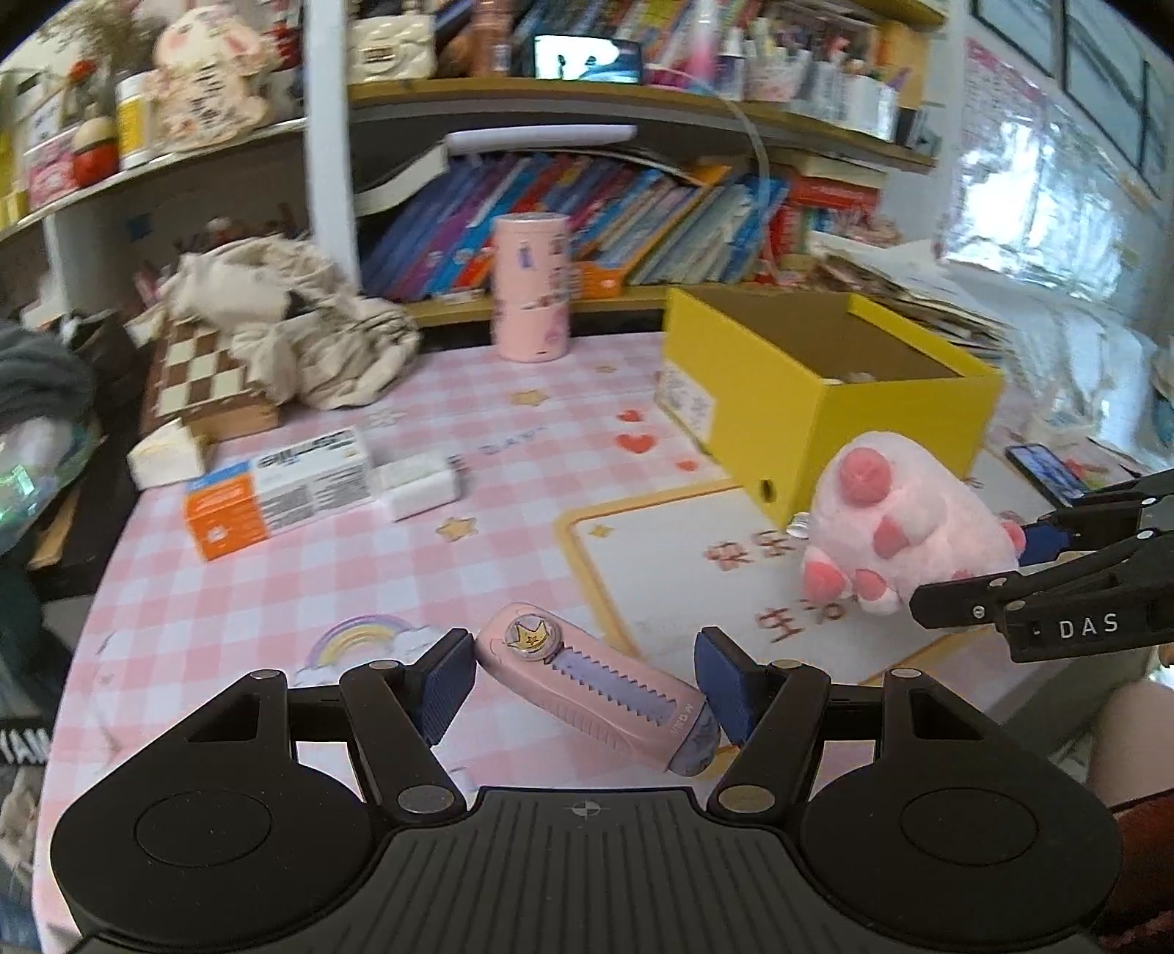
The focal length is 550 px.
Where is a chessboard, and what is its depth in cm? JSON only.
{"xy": [202, 382], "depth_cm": 42.7}
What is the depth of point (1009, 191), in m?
1.07
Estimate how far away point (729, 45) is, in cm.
51.6
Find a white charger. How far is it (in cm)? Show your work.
Position in the image: (420, 485)
Opposite edges: (376, 497), (457, 472)
Size in pixels = sqrt((457 - 376)**2 + (497 - 472)**2) = 85 px
Physical size ~ 6.0 cm
Depth = focal length * physical size / size in pixels = 550 * 6.0 / 85 = 38.8 cm
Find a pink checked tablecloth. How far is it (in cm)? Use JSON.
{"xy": [309, 588], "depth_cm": 31.6}
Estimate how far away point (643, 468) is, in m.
0.44
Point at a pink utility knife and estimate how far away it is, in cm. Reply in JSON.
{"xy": [599, 694], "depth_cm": 13.4}
